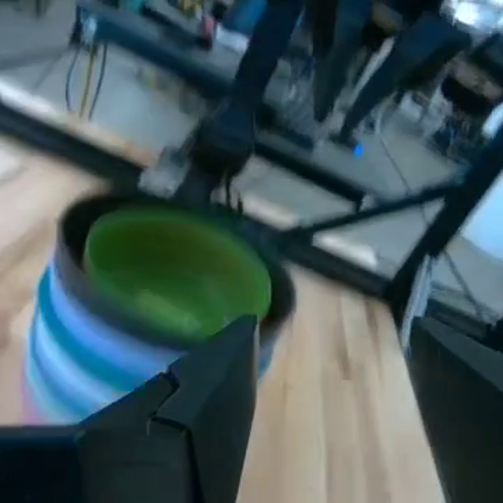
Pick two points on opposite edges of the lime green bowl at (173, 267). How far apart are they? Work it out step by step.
Actual size ~ 11.9 cm
Edge pixels: (90, 234), (266, 312)
Apparent size = sqrt((266 - 90)**2 + (312 - 234)**2) = 193 px
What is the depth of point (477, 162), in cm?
63.0
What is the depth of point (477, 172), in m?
0.636
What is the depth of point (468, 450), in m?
0.078
